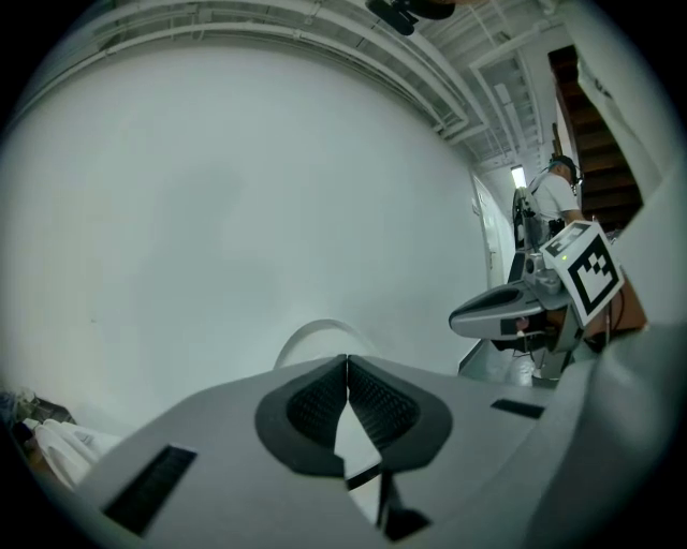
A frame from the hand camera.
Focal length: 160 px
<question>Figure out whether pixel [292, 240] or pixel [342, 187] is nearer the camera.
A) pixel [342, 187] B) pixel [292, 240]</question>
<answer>B</answer>
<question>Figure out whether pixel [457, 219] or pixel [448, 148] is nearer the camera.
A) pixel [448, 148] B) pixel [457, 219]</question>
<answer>B</answer>
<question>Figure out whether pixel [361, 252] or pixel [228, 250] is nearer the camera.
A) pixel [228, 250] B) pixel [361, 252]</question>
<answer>A</answer>
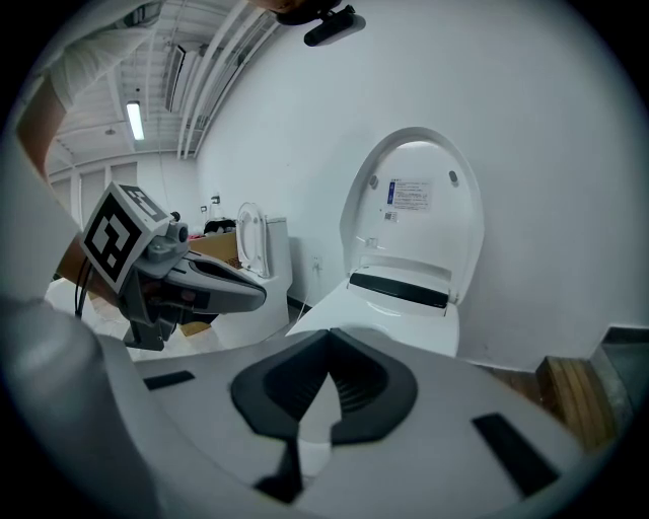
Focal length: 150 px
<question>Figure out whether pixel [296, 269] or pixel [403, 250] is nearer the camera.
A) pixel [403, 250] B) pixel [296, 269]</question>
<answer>A</answer>
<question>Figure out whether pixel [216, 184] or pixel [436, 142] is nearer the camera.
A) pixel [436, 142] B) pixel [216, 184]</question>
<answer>A</answer>
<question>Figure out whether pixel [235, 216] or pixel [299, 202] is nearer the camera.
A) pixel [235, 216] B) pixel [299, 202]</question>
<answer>B</answer>
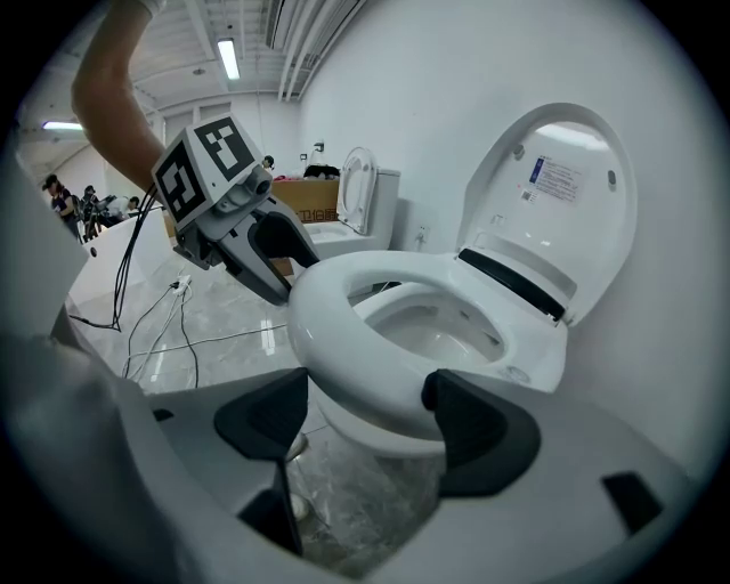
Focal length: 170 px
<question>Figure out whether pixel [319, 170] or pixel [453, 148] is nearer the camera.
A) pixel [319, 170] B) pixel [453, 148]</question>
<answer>B</answer>
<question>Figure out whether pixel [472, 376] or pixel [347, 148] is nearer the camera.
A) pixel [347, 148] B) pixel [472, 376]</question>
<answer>B</answer>
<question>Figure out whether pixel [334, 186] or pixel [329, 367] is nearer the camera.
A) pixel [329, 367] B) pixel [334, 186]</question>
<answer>A</answer>
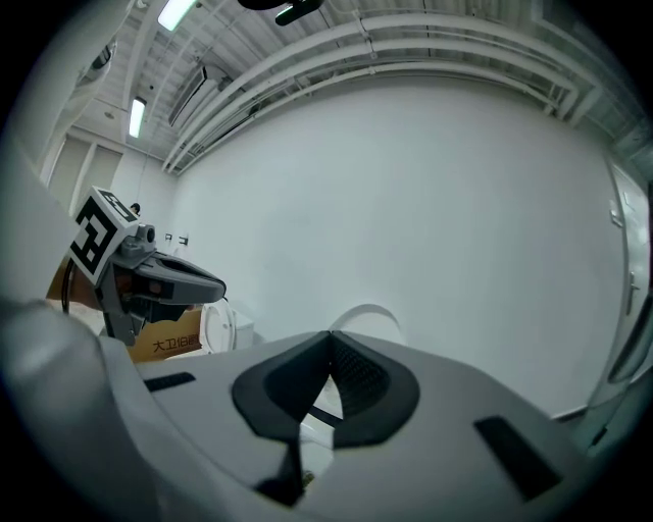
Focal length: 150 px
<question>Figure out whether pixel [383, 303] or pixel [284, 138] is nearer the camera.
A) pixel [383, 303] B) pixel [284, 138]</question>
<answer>A</answer>
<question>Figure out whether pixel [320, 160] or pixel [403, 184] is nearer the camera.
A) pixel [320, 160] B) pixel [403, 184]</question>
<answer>B</answer>
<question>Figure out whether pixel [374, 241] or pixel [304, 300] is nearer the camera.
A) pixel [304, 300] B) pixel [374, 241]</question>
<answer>B</answer>
